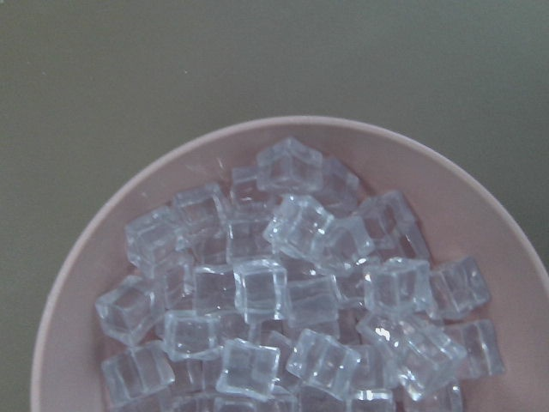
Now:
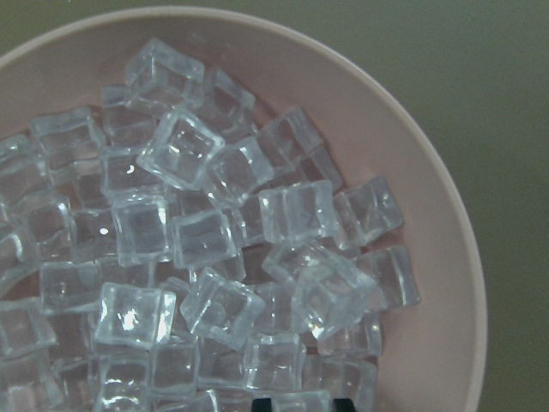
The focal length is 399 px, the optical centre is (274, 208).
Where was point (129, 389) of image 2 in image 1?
out of view
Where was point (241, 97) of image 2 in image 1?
[347, 178]
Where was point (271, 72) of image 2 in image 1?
[379, 162]
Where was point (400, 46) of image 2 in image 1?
[474, 121]
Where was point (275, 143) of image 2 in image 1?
[376, 221]
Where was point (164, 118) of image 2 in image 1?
[287, 199]
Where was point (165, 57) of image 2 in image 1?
[296, 150]
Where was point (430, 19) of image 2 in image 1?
[503, 97]
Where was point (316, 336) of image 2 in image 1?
[415, 398]
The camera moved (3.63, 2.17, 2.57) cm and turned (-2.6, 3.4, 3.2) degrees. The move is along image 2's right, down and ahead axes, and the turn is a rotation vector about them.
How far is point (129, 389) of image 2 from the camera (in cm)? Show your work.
Match in image 1: out of view, so can't triangulate
Depth ≈ 16.0 cm
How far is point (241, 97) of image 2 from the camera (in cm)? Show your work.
Match in image 1: (347, 178)
Lens distortion: small
Corrected for the turn = (347, 178) rotated by (2.6, -3.4, -3.2) degrees = (321, 157)
Disparity in x = 321 - 241 = 80 px
Pixels from centre = 321 - 274 = 47 px
Depth = (focal length * move right - pixels from centre * move ahead) / disparity = (399 * 3.63 - 47 * 2.57) / 80 = (1448.37 - 120.79) / 80 = 1327.58 / 80 = 16.6 cm
